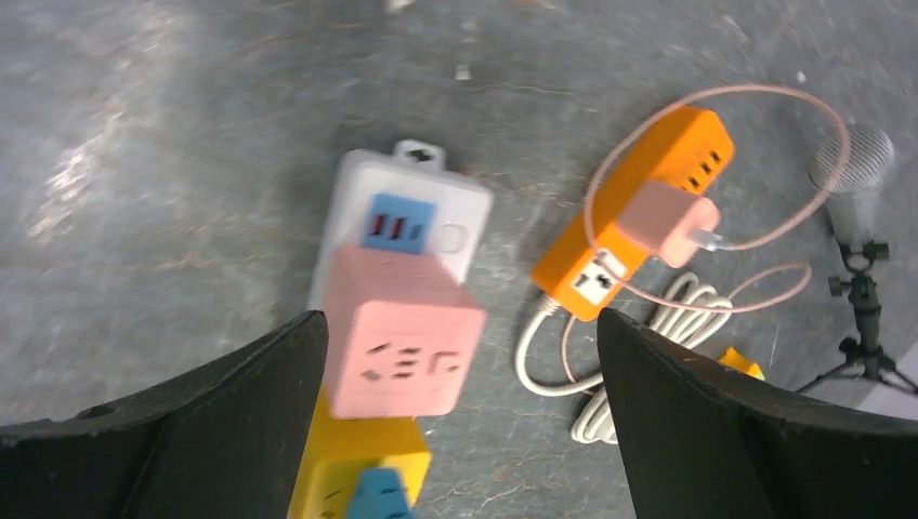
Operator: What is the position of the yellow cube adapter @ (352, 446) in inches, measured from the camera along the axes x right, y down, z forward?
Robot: -2.2, 3.5, 8.8
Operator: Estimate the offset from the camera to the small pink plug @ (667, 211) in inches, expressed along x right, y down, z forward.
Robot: 4.6, -1.1, 10.8
